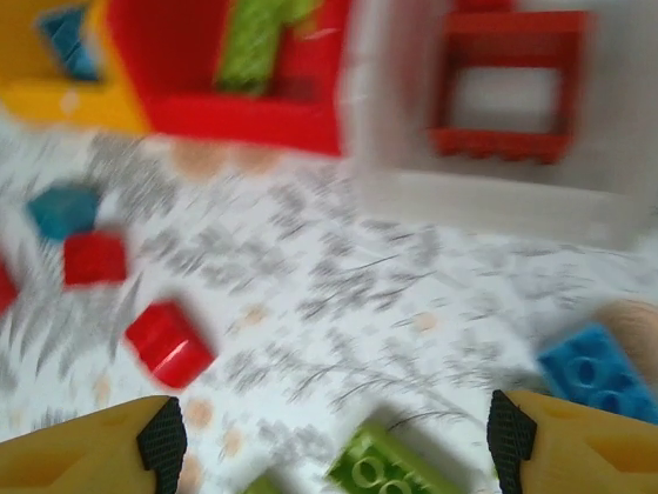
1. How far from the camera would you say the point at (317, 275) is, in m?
0.260 m
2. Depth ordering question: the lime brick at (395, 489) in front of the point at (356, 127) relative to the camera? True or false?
false
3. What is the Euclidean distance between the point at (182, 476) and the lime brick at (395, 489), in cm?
13.5 cm
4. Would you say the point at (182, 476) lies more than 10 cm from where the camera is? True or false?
true
